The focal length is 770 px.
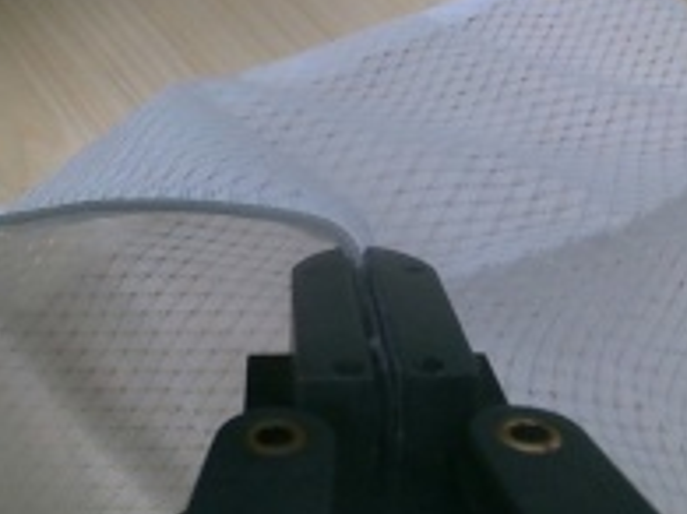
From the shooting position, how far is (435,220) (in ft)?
0.814

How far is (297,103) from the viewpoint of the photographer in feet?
0.908

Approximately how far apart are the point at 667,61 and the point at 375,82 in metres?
0.118

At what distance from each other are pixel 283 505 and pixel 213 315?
137 mm

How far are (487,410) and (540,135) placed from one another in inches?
8.64

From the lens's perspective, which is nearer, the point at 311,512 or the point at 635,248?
the point at 311,512

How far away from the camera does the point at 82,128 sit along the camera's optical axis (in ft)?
0.916

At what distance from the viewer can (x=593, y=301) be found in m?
0.248

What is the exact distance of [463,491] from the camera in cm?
7.6

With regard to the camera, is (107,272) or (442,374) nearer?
(442,374)

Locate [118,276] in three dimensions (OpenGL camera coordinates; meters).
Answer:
(-0.059, -0.005, -0.195)

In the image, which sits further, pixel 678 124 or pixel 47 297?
pixel 678 124

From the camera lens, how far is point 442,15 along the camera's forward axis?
315 mm

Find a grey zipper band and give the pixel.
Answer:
(107,209)

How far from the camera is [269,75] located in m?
0.294

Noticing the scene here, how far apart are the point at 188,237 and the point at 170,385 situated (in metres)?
0.039

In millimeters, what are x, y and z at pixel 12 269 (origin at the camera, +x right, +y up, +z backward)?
(-86, -3, -194)

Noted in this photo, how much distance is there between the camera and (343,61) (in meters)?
0.298
